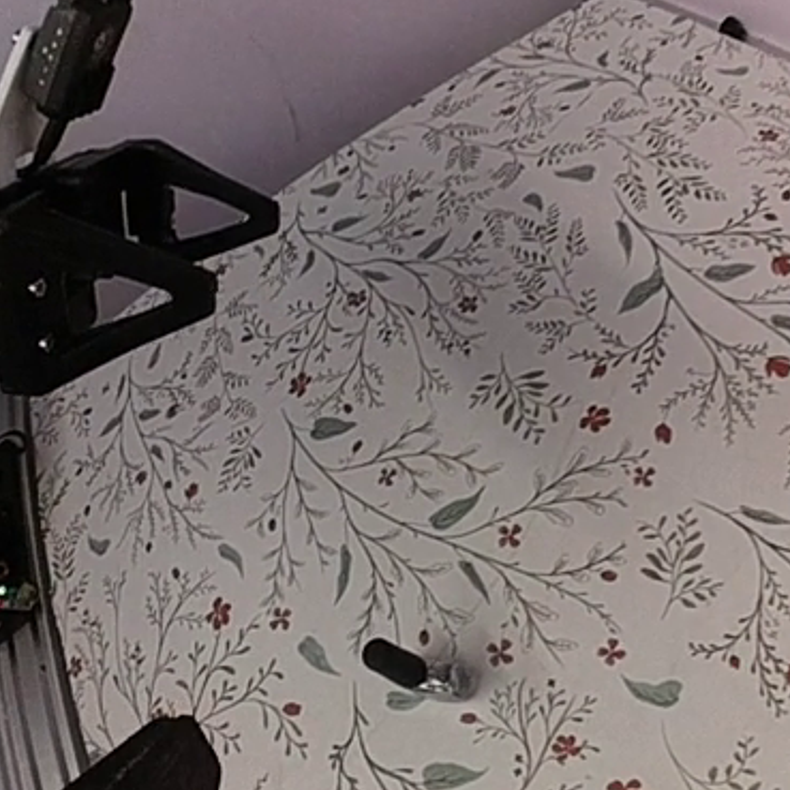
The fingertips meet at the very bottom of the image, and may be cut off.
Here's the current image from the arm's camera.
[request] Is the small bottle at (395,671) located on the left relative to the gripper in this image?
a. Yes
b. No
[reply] a.
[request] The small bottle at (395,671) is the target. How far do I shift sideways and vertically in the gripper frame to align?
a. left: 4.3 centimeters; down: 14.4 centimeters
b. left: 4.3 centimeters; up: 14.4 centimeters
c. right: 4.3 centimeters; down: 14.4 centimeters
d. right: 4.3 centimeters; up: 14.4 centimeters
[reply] a.
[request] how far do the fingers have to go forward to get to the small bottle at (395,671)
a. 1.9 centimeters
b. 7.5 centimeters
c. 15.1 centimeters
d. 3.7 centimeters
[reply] c.
